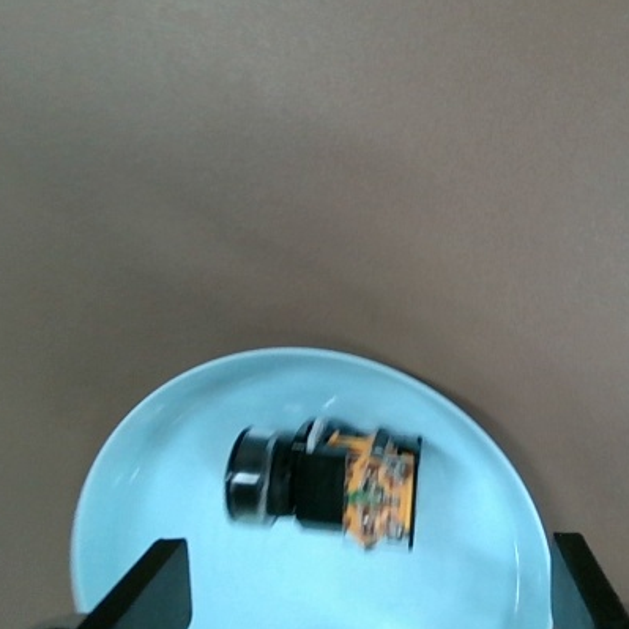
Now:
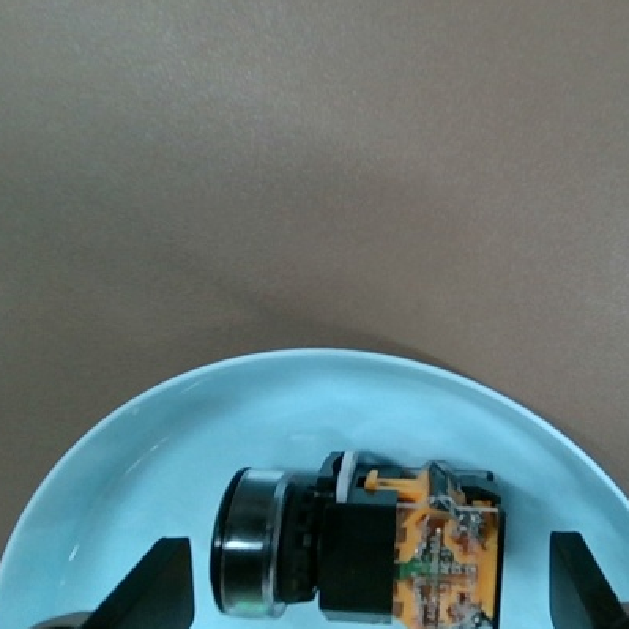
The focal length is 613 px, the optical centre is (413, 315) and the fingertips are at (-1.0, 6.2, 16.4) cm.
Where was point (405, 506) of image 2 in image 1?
[353, 456]
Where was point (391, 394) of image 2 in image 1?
[351, 378]
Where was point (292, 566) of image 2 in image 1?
[277, 493]
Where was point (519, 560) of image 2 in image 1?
[435, 495]
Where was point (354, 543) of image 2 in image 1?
[318, 481]
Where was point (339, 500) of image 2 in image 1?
[308, 452]
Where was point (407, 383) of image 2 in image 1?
[361, 371]
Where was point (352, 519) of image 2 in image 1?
[316, 465]
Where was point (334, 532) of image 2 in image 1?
[304, 474]
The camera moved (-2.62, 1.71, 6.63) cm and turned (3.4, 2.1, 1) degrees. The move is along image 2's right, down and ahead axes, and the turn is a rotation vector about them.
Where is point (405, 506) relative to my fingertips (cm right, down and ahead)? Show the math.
In image 1: (353, 456)
Lens distortion: small
Without the rotation = (353, 456) rotated by (-3.4, -2.1, -1) degrees = (332, 497)
Disparity in x = 332 - 405 = -73 px
Pixels from centre = 332 - 413 = -81 px
Depth = (focal length * move right - pixels from centre * move ahead) / disparity = (613 * (-2.62) - (-81) * 6.63) / (-73) = (-1606.06 - (-537.03)) / (-73) = -1069.03 / (-73) = 14.6 cm
Right of the camera = (x - centre x) * depth / focal length = (405 - 413) * 14.6 / 613 = -0.2 cm
Down from the camera = (y - centre y) * depth / focal length = (506 - 315) * 14.6 / 613 = 4.5 cm
From the fingertips = (right, down, depth) - fingertips = (-0.2, 4.5, 14.6) - (-1.0, 6.2, 16.4) = (0.8, -1.7, -1.8) cm
Between the fingers? maybe
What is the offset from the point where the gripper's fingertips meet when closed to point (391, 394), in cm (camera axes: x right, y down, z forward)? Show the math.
In image 1: (351, 378)
Lens distortion: small
Without the rotation = (351, 378) rotated by (-3.4, -2.1, -1) degrees = (329, 417)
Disparity in x = 329 - 391 = -62 px
Pixels from centre = 329 - 413 = -84 px
Depth = (focal length * move right - pixels from centre * move ahead) / disparity = (613 * (-2.62) - (-84) * 6.63) / (-62) = (-1606.06 - (-556.92)) / (-62) = -1049.14 / (-62) = 16.9 cm
Right of the camera = (x - centre x) * depth / focal length = (391 - 413) * 16.9 / 613 = -0.6 cm
Down from the camera = (y - centre y) * depth / focal length = (394 - 315) * 16.9 / 613 = 2.2 cm
From the fingertips = (right, down, depth) - fingertips = (-0.6, 2.2, 16.9) - (-1.0, 6.2, 16.4) = (0.4, -4.0, 0.5) cm
Between the fingers? no
